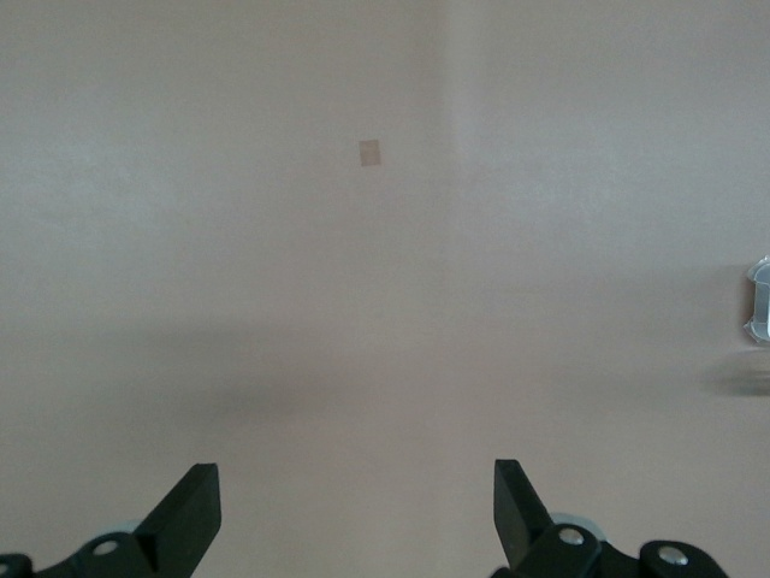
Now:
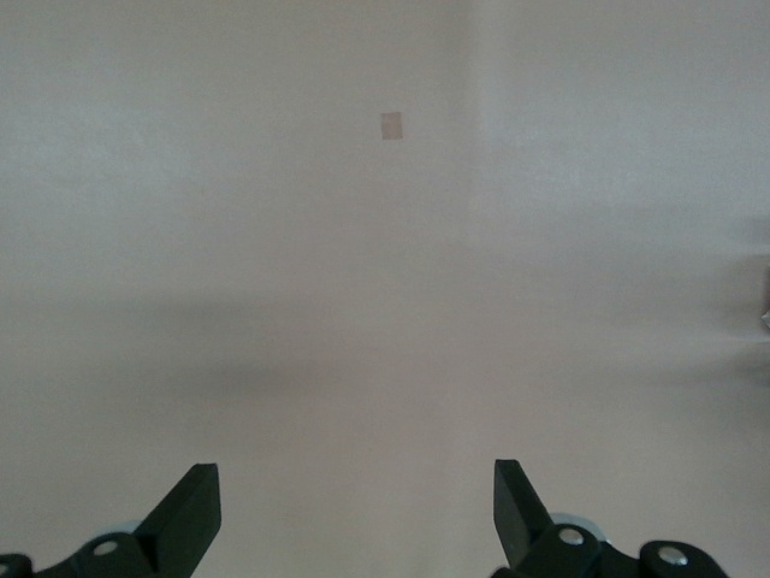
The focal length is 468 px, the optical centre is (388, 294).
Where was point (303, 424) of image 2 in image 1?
[294, 448]
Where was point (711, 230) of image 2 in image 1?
[688, 243]
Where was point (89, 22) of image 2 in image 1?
[76, 65]
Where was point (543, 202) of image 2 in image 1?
[521, 222]
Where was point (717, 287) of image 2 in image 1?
[697, 298]
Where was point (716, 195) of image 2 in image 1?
[690, 209]
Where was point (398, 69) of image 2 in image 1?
[375, 98]
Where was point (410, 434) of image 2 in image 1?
[400, 455]
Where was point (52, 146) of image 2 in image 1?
[41, 183]
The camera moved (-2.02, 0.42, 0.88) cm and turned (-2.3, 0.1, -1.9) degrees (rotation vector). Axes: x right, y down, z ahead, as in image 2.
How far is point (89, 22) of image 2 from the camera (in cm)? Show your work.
Match in image 1: (76, 65)
Lens distortion: small
Corrected for the turn = (76, 65) rotated by (2.3, -0.1, 1.9) degrees = (76, 30)
Disparity in x = 76 - 89 = -13 px
Pixels from centre = 76 - 388 = -312 px
Depth = (focal length · move right - pixels from centre · move ahead) / disparity = (468 · (-2.02) - (-312) · 0.88) / (-13) = (-945.36 - (-274.56)) / (-13) = -670.8 / (-13) = 51.6 cm
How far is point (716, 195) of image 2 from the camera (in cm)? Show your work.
Match in image 1: (690, 209)
Lens distortion: small
Corrected for the turn = (690, 209) rotated by (2.3, -0.1, 1.9) degrees = (694, 200)
Disparity in x = 694 - 716 = -22 px
Pixels from centre = 694 - 388 = 306 px
Depth = (focal length · move right - pixels from centre · move ahead) / disparity = (468 · (-2.02) - 306 · 0.88) / (-22) = (-945.36 - 269.28) / (-22) = -1214.64 / (-22) = 55.2 cm
